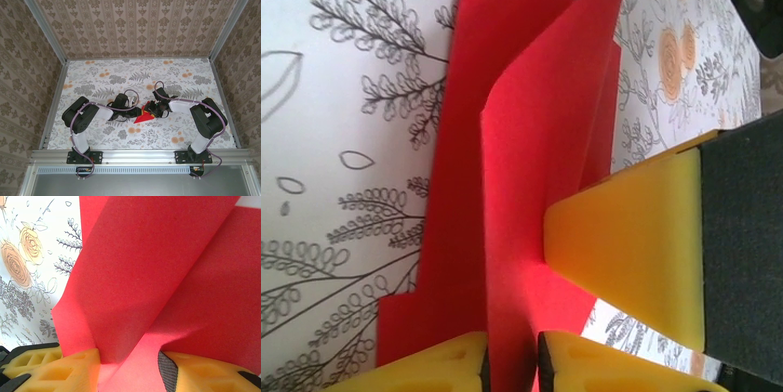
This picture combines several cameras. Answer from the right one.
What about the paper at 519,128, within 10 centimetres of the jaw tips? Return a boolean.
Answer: True
